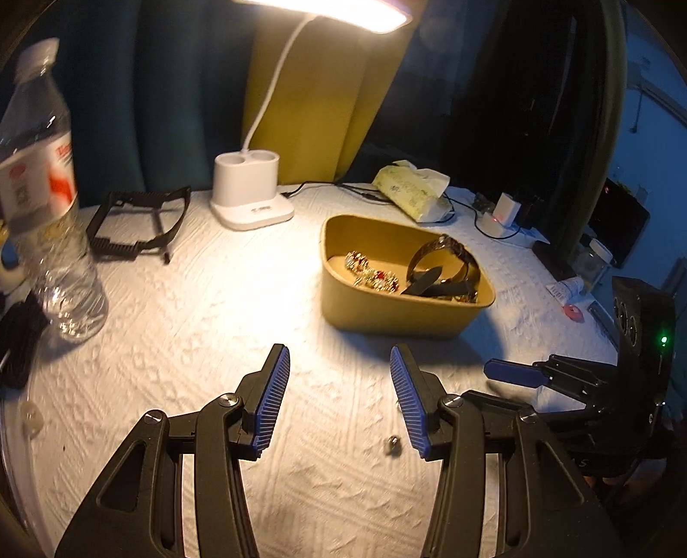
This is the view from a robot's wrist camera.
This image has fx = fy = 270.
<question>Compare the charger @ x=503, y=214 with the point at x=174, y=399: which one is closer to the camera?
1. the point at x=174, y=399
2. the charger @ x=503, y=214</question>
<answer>1.</answer>
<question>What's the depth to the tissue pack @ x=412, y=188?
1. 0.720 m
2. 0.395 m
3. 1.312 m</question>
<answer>2.</answer>
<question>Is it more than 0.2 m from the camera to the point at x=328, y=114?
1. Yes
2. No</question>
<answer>1.</answer>
